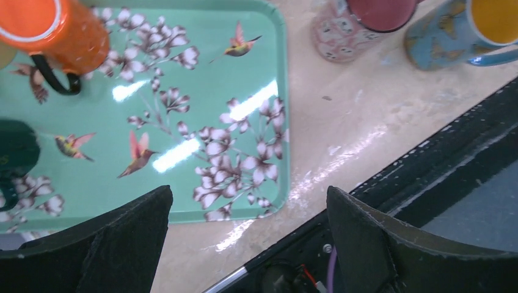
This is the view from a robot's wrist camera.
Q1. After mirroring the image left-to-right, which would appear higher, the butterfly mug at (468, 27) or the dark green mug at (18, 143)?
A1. The butterfly mug.

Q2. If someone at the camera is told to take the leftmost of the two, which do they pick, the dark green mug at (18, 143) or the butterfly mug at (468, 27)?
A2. The dark green mug.

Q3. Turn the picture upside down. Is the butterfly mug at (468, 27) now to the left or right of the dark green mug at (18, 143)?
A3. Left.

